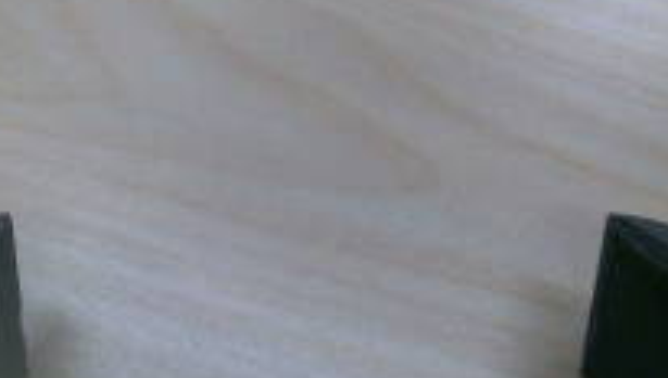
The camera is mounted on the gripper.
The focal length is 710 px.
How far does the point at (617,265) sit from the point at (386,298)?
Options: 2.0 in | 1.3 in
2.0 in
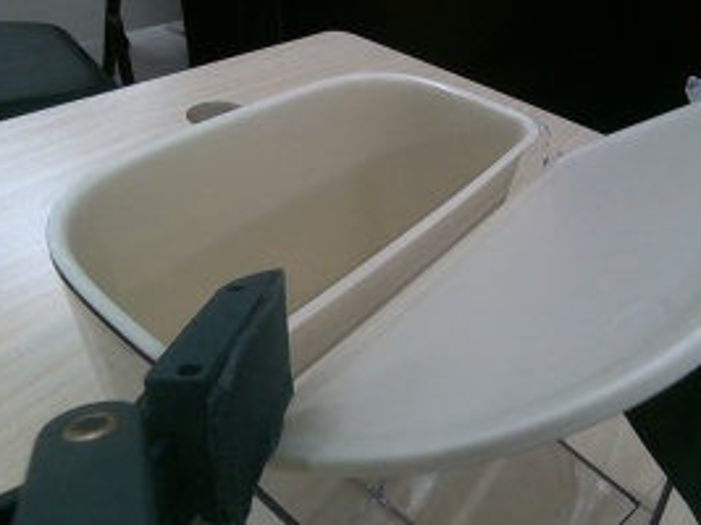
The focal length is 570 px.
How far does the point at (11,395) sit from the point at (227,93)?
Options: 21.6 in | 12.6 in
12.6 in
